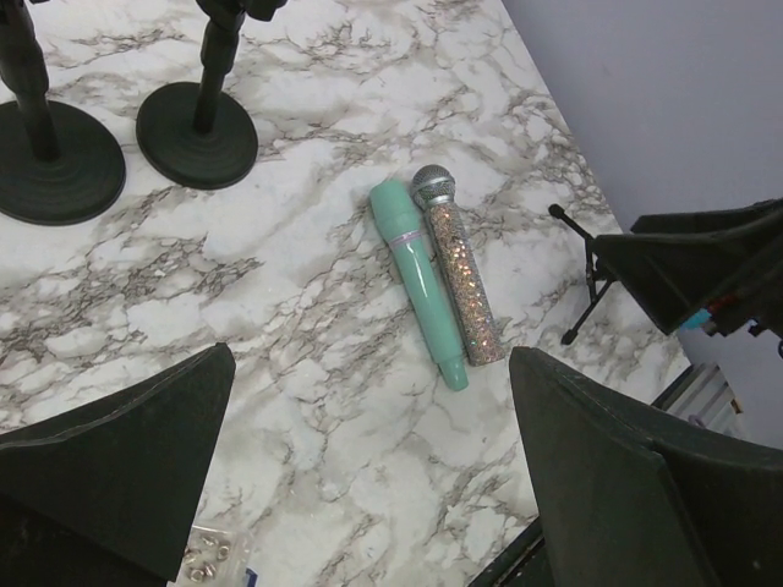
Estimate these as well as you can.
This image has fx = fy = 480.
1. Which direction and how far sideways to align the fingertips with the round-based stand located at (213, 159)?
left: 16.5 centimeters
2. Which direction and how far sideways to align the fingertips with the teal microphone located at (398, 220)?
right: 1.0 centimeters
3. If the hand keeps moving straight where it points, how far until the fingertips are level with the teal microphone?
31.0 centimeters
4. What is the depth value of the round-based stand located at (213, 159)?
45.1 centimeters
